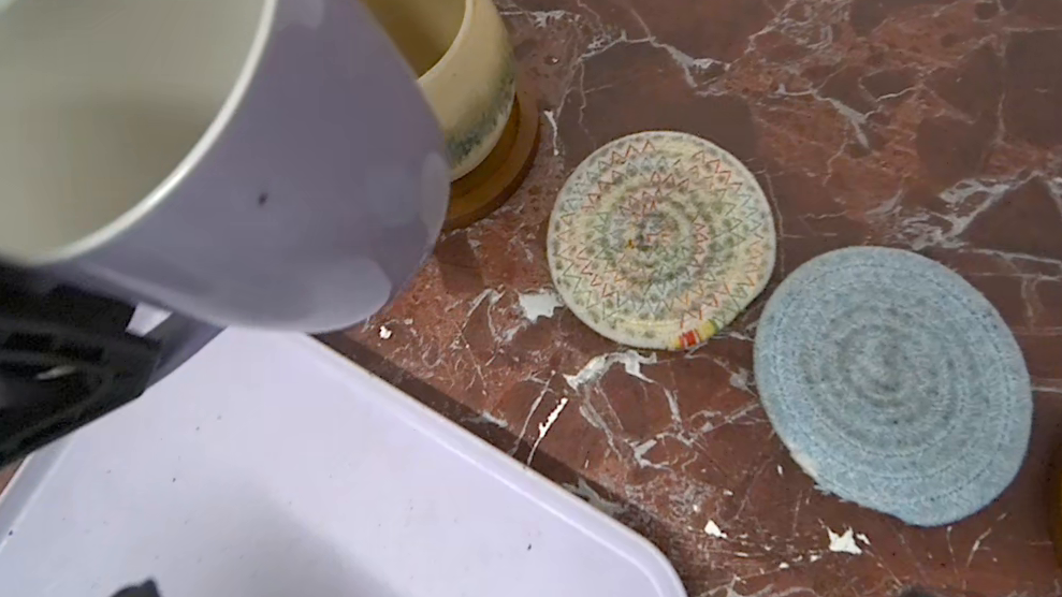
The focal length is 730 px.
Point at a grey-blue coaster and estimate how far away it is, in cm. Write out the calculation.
Location: (886, 352)
Endpoints: (851, 499), (939, 264)
Span in the image = sqrt((939 - 851)^2 + (499 - 264)^2) = 251 px
Real span: about 10.3 cm
Depth = focal length * real span / span in the image = 730 * 10.3 / 251 = 30.0 cm
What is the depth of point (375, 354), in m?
0.357
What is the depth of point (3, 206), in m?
0.152
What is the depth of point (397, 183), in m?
0.176
